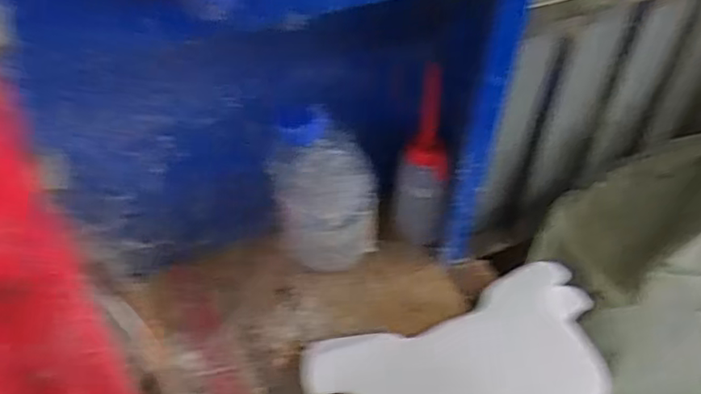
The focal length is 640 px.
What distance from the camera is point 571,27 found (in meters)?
0.678

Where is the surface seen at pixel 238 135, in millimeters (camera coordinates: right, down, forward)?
(-95, -52, 538)

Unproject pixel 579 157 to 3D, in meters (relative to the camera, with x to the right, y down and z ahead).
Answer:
(0.308, -0.054, 0.856)

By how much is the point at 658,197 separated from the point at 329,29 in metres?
0.515

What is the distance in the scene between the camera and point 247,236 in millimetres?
599

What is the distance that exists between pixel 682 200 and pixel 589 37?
246 mm

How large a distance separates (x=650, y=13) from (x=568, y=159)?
208mm

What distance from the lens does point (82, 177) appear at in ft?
1.628

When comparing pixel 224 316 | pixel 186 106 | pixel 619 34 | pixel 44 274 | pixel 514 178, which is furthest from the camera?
pixel 514 178

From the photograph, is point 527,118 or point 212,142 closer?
point 212,142

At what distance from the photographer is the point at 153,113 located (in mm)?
493

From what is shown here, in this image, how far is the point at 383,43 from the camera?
1.731ft

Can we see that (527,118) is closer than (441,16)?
No

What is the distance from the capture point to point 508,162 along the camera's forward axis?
0.780m

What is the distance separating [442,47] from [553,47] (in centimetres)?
22.7

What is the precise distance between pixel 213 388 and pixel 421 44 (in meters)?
0.331

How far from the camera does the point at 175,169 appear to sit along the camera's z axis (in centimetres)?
53.2

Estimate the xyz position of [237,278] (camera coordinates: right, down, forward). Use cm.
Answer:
(-10.4, 7.5, 58.5)

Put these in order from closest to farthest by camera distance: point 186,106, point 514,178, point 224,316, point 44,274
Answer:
1. point 44,274
2. point 186,106
3. point 224,316
4. point 514,178

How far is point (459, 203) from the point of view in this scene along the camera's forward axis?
22.06 inches

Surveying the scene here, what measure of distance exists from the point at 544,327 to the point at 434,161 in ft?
0.581

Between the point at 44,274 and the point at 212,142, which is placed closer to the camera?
the point at 44,274

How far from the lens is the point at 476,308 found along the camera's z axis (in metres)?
0.578
